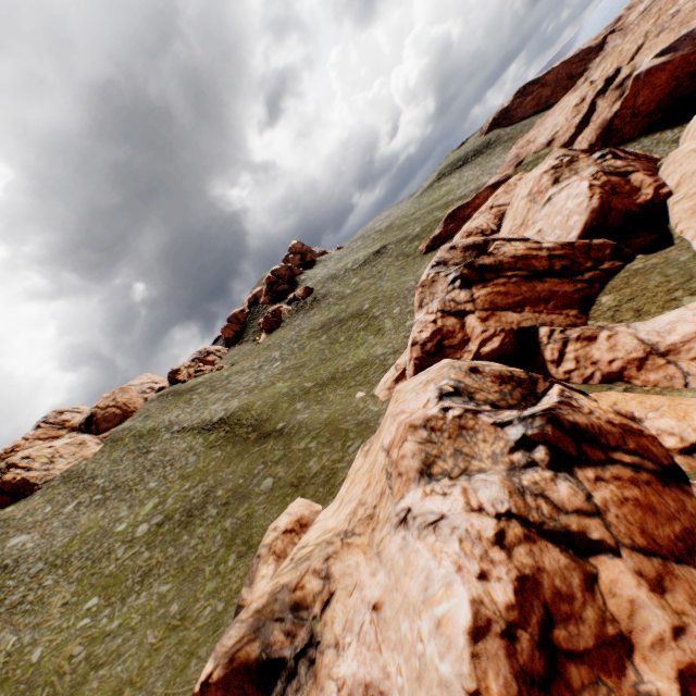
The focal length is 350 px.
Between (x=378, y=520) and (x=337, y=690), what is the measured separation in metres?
5.40

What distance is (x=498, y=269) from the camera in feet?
81.6

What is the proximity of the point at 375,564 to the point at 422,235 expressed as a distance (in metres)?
53.7

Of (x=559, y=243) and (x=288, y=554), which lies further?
(x=559, y=243)

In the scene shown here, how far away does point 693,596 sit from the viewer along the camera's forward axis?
853 cm

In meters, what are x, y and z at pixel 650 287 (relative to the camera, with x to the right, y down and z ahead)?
(17.79, -3.54, 20.44)

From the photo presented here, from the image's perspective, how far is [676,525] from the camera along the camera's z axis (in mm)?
10539

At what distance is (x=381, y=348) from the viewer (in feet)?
115

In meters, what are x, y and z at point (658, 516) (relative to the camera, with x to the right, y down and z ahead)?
(9.38, 5.08, 10.52)

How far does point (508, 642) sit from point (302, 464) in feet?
66.6

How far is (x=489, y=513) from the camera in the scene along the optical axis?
35.0 ft

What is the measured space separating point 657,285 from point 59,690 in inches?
1641

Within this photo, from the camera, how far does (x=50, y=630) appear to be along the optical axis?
2464 cm

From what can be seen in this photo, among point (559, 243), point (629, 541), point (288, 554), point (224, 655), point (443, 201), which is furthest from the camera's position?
point (443, 201)

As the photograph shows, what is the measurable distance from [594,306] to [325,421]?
831 inches

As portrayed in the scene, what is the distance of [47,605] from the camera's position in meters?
27.1

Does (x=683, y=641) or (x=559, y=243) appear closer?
(x=683, y=641)

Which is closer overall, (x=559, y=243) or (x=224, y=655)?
(x=224, y=655)

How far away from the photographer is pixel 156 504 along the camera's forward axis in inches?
1292

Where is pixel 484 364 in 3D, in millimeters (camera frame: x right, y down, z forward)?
(6771, 836, 17266)

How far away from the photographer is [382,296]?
46.3m

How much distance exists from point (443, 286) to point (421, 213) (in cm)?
4826

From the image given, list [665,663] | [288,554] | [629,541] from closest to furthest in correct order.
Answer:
[665,663], [629,541], [288,554]
